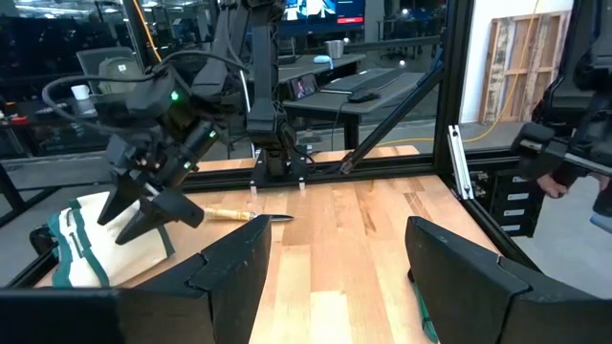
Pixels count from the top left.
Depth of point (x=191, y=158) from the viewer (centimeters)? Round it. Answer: Approximately 43 cm.
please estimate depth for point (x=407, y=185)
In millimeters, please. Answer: Approximately 665 mm.
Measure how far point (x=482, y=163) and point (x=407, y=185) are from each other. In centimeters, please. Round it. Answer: Approximately 19 cm.
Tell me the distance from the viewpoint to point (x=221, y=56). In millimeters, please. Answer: Approximately 460 mm.
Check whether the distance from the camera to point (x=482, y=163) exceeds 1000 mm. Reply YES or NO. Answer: NO.
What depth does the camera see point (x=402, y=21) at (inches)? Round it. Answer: Approximately 134 in.
